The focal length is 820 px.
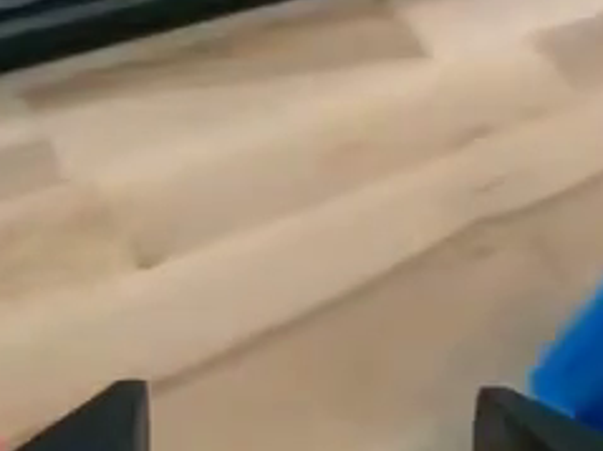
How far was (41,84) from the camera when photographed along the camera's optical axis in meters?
0.310

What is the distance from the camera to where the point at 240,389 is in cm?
26.4

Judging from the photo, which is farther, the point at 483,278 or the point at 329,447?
the point at 483,278

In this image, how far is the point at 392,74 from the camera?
1.166ft

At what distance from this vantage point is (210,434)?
0.253 meters

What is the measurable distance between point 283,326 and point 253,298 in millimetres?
14

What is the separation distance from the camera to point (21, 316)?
0.259 m

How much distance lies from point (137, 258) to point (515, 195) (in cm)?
15.4

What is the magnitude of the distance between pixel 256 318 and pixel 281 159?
6.9cm

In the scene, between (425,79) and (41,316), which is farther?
(425,79)

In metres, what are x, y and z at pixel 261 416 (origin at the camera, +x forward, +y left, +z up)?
(0.260, 0.013, -0.062)

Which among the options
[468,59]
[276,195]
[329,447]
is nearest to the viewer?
[329,447]

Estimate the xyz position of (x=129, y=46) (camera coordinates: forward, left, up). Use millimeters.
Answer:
(330, 70, 72)

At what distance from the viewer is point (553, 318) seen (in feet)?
1.014

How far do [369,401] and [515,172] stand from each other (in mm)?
124

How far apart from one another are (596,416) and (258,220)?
0.442ft

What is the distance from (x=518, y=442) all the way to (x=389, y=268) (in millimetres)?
211

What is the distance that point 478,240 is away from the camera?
0.319 metres

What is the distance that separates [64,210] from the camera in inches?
11.17

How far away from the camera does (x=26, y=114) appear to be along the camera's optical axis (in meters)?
0.300

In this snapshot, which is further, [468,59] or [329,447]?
[468,59]

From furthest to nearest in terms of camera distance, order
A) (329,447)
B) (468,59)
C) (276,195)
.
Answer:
(468,59) > (276,195) > (329,447)

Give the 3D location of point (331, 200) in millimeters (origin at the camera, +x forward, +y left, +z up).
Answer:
(313, -11, 9)
